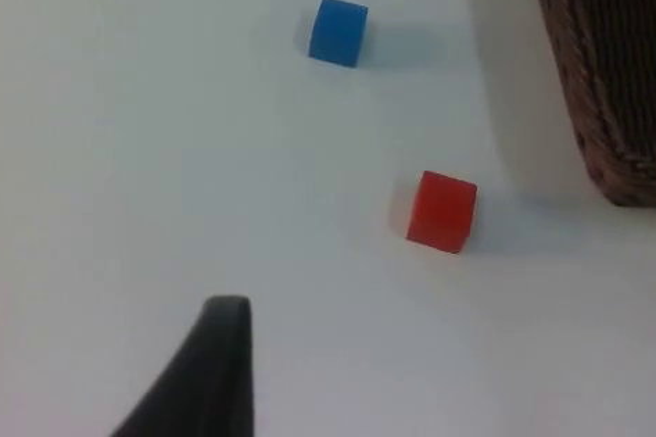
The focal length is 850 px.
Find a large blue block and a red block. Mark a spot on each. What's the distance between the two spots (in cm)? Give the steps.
Large blue block: pixel (340, 27), depth: about 50.1 cm
Red block: pixel (444, 200), depth: about 44.3 cm
Offset in the image plane: about 10.9 cm
Depth offset = 50.1 - 44.3 = 5.8 cm
Straight-line distance = sqrt(offset in the image plane^2 + depth offset^2) = sqrt(10.9^2 + 5.8^2) = 12.3 cm
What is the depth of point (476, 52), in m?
0.531
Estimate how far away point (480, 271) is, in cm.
45.1
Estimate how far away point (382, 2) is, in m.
0.548
